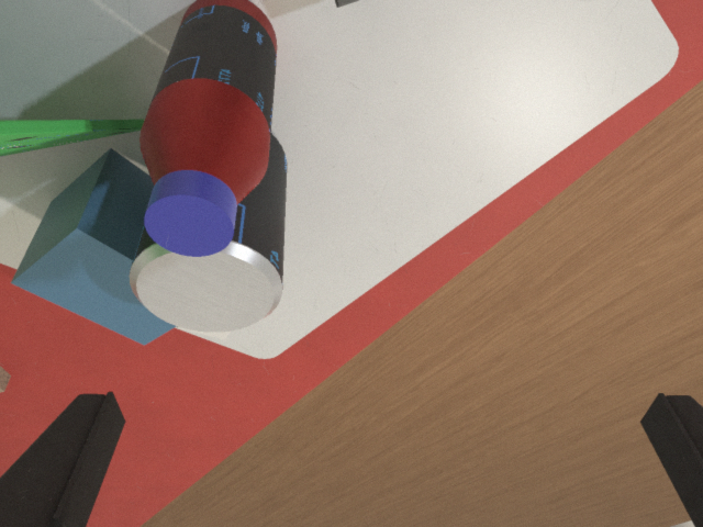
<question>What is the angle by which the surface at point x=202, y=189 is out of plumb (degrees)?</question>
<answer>0</answer>
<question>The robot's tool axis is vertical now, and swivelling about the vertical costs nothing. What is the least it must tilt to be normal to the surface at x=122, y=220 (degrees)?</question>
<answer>90</answer>
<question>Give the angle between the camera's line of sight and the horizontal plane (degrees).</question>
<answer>41</answer>
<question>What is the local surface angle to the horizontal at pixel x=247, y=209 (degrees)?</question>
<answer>90</answer>
